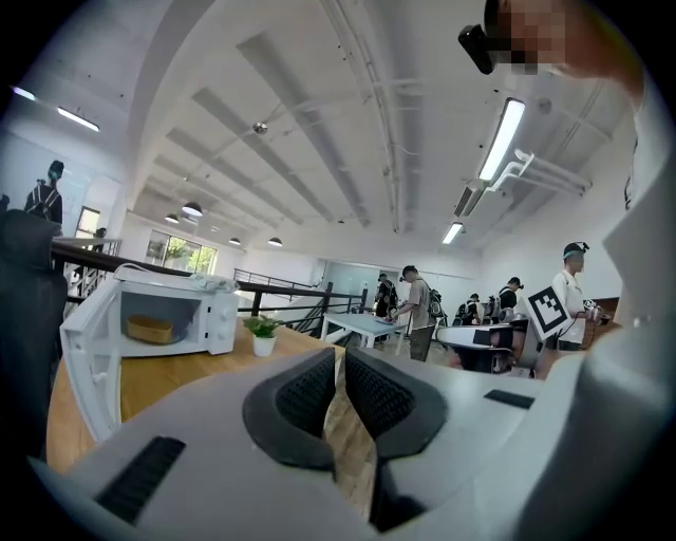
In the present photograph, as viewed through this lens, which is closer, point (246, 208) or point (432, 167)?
point (432, 167)

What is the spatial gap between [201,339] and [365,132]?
3194mm

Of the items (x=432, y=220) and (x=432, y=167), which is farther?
(x=432, y=220)

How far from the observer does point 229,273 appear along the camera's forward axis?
5362 mm

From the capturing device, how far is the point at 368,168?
9.938ft

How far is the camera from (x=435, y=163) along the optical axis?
90.47 inches

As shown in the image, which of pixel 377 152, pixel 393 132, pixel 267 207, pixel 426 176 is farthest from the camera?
pixel 267 207

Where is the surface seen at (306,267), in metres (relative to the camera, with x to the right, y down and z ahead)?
(-1.205, -0.051, 5.733)

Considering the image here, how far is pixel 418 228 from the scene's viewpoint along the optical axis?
16.246ft

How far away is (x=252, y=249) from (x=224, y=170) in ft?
10.796

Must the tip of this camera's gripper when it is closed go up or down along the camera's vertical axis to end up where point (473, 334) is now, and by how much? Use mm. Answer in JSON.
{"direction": "down", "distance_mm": 31}

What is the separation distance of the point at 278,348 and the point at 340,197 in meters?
4.366

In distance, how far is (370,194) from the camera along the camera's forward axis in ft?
13.048

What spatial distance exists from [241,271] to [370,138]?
5.861 meters

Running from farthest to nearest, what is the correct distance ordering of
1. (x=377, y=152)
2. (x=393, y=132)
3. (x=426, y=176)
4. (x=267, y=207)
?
1. (x=267, y=207)
2. (x=426, y=176)
3. (x=377, y=152)
4. (x=393, y=132)

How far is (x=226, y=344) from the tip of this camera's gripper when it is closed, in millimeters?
683

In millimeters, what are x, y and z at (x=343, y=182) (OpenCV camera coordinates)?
(94, -2124, 3610)

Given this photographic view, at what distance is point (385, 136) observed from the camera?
6.255 feet

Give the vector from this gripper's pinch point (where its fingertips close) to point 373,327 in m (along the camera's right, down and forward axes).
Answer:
(0.398, 0.650, 1.744)

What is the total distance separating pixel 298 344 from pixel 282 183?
439.1 centimetres

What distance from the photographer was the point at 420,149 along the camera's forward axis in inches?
83.70

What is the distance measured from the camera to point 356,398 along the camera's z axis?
0.088 metres

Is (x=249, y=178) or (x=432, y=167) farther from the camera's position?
(x=249, y=178)

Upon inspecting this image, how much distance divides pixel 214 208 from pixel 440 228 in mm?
7981

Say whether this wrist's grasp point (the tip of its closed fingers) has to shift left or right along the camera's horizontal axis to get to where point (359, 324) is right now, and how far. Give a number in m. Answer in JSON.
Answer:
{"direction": "right", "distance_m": 0.230}

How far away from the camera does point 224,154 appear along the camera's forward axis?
2.809m

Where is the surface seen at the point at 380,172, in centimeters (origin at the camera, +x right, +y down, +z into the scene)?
(87.4, -207.1, 306.5)
